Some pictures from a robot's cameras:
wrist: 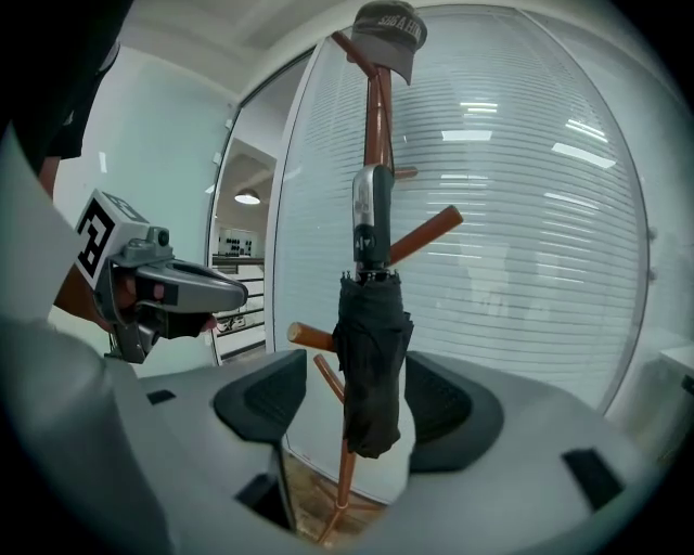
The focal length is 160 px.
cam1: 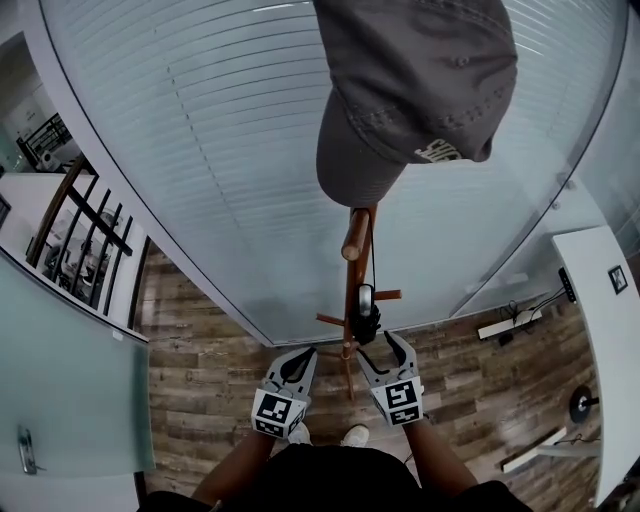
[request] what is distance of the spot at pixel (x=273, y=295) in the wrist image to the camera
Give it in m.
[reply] 0.51
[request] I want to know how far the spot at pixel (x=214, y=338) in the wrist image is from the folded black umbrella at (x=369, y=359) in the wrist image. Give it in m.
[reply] 1.42
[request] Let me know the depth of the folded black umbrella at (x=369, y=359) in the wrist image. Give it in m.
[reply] 0.10
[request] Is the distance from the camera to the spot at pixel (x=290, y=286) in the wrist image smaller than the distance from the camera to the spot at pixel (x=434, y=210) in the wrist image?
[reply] No
